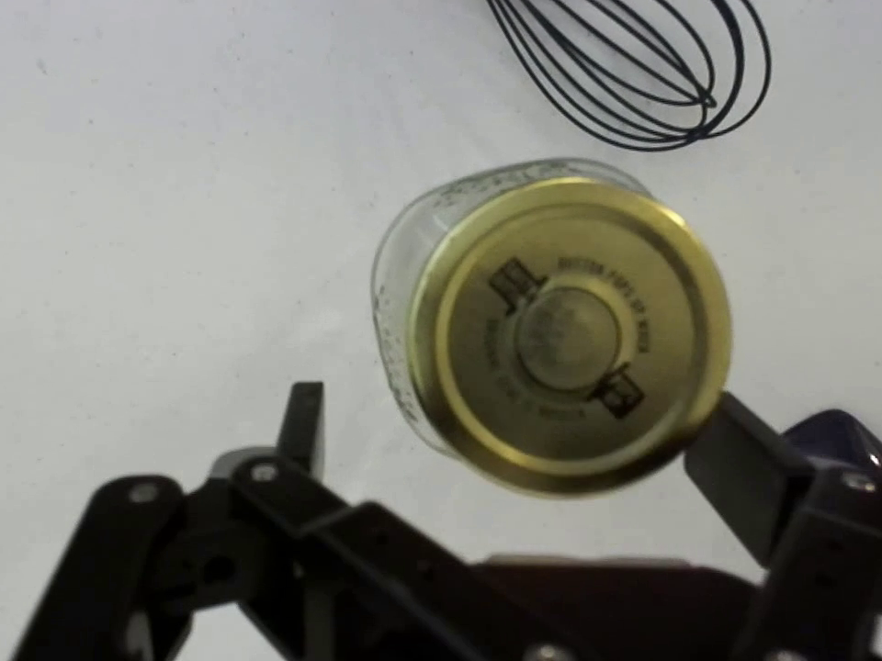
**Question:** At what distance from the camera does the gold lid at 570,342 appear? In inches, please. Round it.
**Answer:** Approx. 5 inches.

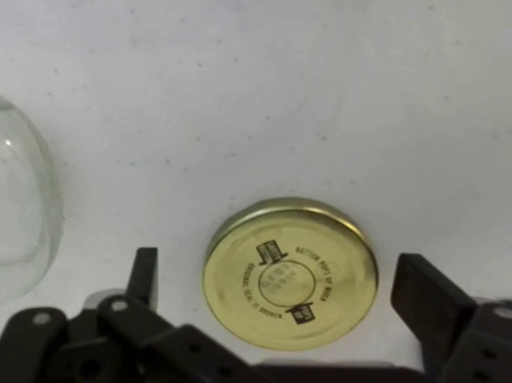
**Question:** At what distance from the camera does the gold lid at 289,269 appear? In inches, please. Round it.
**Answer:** Approx. 6 inches.

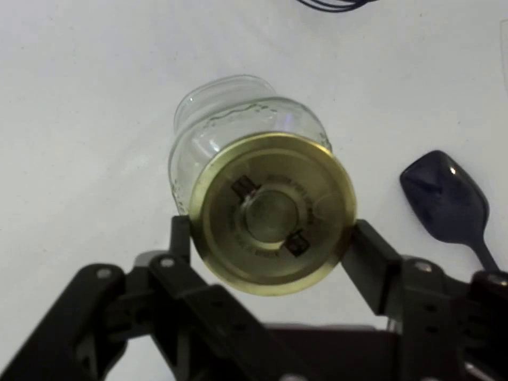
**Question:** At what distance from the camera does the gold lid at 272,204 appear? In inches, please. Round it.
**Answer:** Approx. 6 inches.

